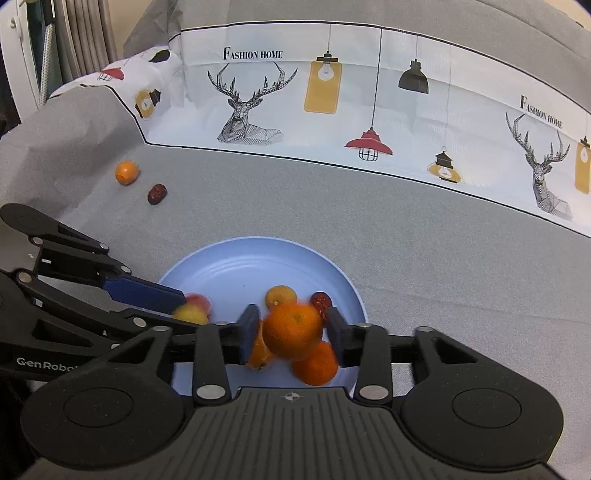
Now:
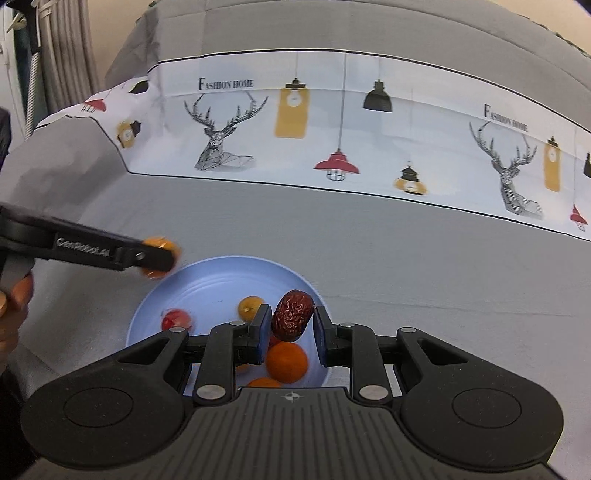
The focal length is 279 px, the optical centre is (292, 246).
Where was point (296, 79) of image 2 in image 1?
[328, 53]
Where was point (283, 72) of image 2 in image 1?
[315, 44]
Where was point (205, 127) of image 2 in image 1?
[229, 98]
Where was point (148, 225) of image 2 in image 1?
[166, 198]
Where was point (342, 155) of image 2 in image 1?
[374, 134]
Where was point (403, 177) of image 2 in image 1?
[438, 163]
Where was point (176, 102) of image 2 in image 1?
[199, 71]
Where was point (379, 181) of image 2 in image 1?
[413, 165]
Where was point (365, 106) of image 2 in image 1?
[400, 85]
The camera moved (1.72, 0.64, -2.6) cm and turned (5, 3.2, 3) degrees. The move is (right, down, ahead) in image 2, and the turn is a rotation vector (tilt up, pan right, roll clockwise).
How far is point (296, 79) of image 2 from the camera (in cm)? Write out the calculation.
In image 1: (328, 53)
Lens distortion: too large to triangulate
Estimated depth ≈ 48.7 cm
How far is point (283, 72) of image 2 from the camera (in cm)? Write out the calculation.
In image 1: (315, 44)
Lens distortion: too large to triangulate
Estimated depth ≈ 48.6 cm
